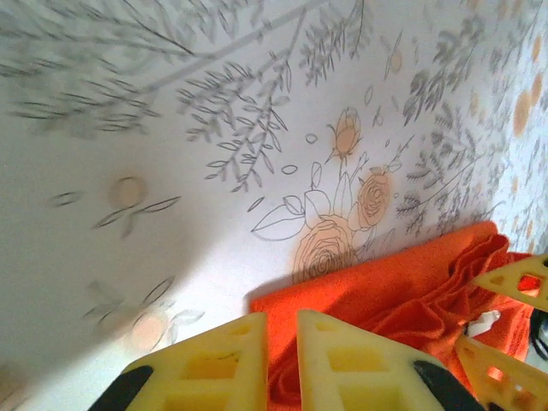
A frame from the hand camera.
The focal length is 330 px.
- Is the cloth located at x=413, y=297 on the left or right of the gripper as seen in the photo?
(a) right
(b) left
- (a) right
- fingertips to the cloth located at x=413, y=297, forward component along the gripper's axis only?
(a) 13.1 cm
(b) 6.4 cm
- (b) 6.4 cm
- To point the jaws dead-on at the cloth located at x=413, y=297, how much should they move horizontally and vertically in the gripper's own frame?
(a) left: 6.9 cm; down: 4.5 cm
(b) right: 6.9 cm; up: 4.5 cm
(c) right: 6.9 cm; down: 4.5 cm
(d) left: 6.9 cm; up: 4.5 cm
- (c) right: 6.9 cm; down: 4.5 cm
